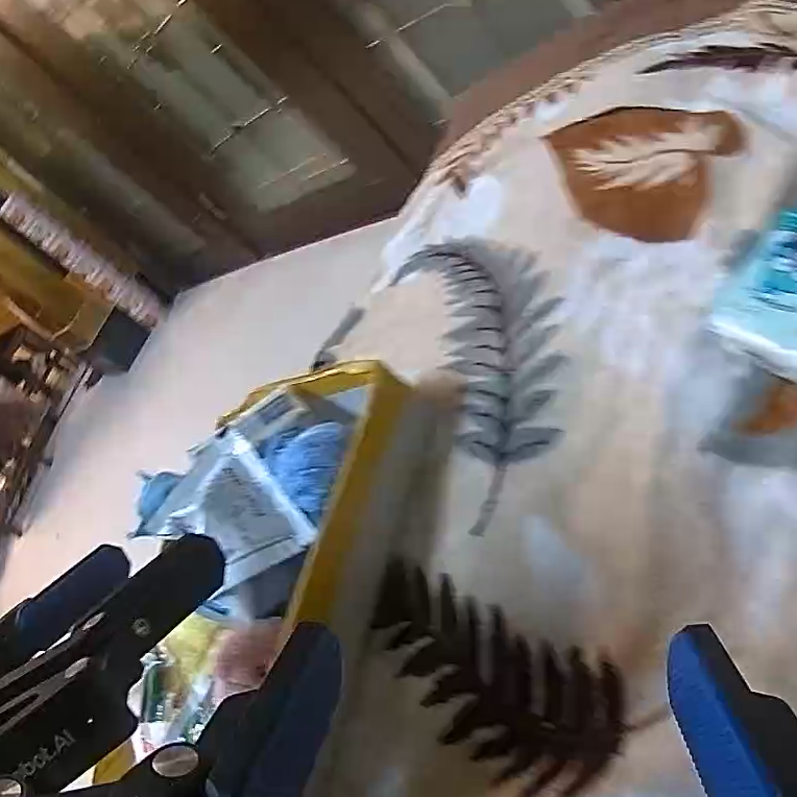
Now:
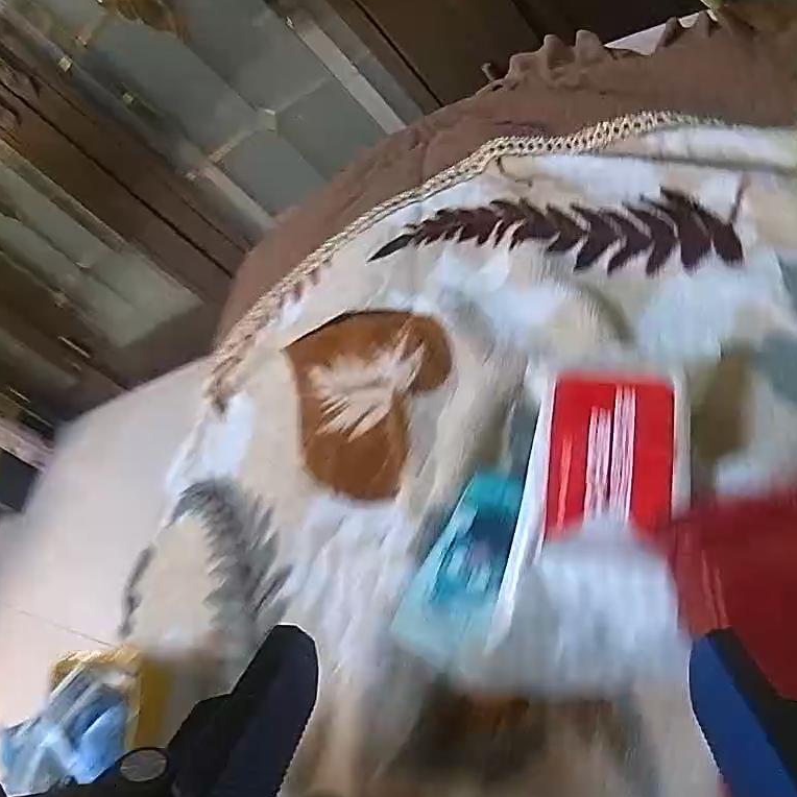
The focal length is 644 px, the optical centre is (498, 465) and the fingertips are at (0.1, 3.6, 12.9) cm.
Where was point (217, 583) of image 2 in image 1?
[459, 322]
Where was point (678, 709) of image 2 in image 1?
out of view
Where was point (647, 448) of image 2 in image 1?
out of view
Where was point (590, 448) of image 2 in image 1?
out of view
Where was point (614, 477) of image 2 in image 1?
out of view
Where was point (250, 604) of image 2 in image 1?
[504, 337]
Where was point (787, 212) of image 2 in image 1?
out of view
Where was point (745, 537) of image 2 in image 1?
out of view
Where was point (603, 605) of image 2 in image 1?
out of view
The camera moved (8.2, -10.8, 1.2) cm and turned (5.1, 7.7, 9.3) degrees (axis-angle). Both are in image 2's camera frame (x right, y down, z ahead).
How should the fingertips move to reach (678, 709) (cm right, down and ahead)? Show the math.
In image 1: out of view, so can't triangulate
Depth ≈ 19.1 cm
Right of the camera ≈ 5.8 cm
Down from the camera ≈ 7.9 cm
Offset = (right, down, depth) - fingertips = (5.8, 7.9, 19.1) - (0.1, 3.6, 12.9) = (5.7, 4.3, 6.2) cm
Would the fingertips close on that exact spot? no
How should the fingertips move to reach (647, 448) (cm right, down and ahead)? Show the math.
In image 1: out of view, so can't triangulate
Depth ≈ 19.5 cm
Right of the camera = (x - centre x) * depth / focal length = (647 - 498) * 19.5 / 644 = 4.5 cm
Down from the camera = (y - centre y) * depth / focal length = (448 - 465) * 19.5 / 644 = -0.5 cm
Offset = (right, down, depth) - fingertips = (4.5, -0.5, 19.5) - (0.1, 3.6, 12.9) = (4.4, -4.1, 6.6) cm
Would the fingertips close on that exact spot? no
